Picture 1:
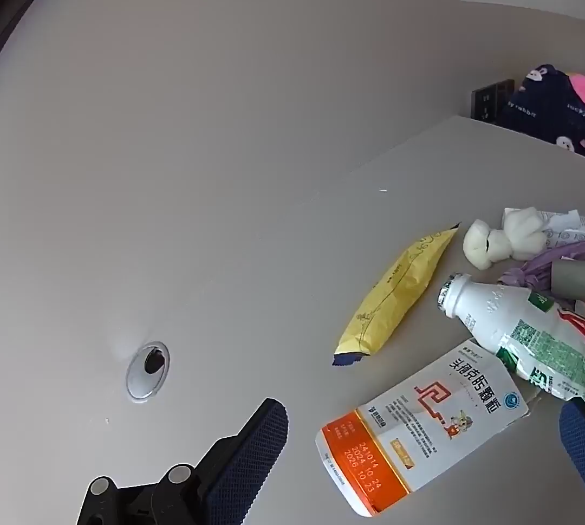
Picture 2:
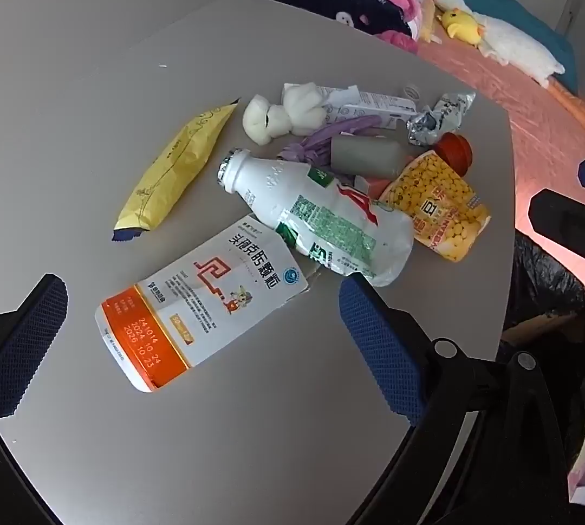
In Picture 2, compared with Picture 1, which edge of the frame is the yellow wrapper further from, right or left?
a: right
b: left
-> a
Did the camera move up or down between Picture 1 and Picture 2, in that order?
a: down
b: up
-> a
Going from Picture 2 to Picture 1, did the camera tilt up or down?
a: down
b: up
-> b
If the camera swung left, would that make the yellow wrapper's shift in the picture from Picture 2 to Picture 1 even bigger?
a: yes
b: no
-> a
